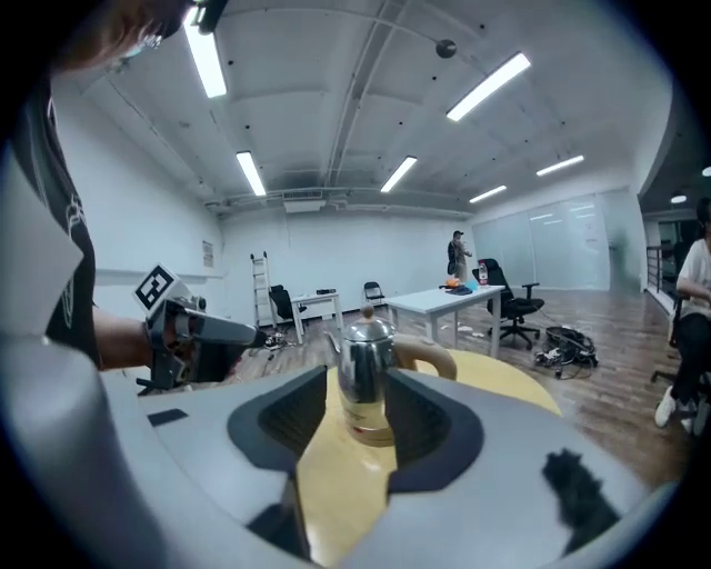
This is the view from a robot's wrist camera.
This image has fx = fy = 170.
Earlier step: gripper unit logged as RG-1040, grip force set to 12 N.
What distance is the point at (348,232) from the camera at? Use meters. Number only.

4.43

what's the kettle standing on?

a yellow rounded tabletop

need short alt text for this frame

A gripper's dark jaws are positioned around a shiny metal kettle in a large white room with several ceiling lights.

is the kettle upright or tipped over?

The kettle is standing upright.

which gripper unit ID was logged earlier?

RG-1040

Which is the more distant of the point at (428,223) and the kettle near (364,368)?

point at (428,223)

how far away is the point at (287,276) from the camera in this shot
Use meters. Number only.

4.04

